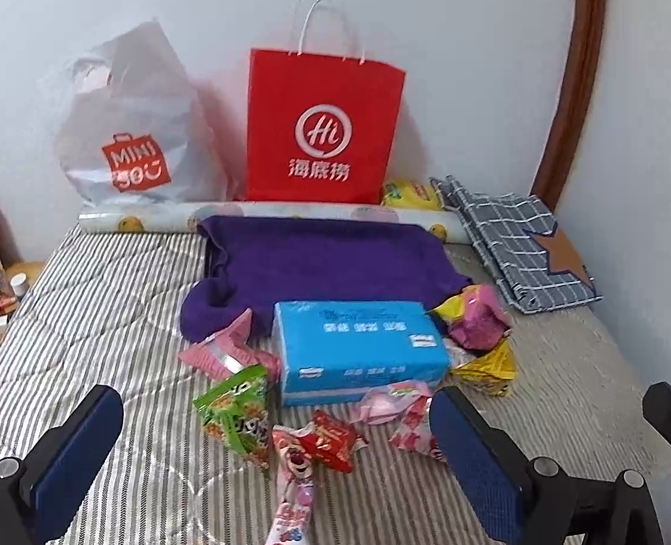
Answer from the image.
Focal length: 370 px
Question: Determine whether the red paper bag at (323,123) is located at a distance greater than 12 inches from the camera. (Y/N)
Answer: Y

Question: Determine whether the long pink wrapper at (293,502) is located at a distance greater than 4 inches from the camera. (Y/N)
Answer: Y

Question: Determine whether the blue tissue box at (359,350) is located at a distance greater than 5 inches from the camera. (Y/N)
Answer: Y

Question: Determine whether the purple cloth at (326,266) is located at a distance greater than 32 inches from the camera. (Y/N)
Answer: N

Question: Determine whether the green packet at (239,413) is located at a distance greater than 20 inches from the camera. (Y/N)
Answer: N

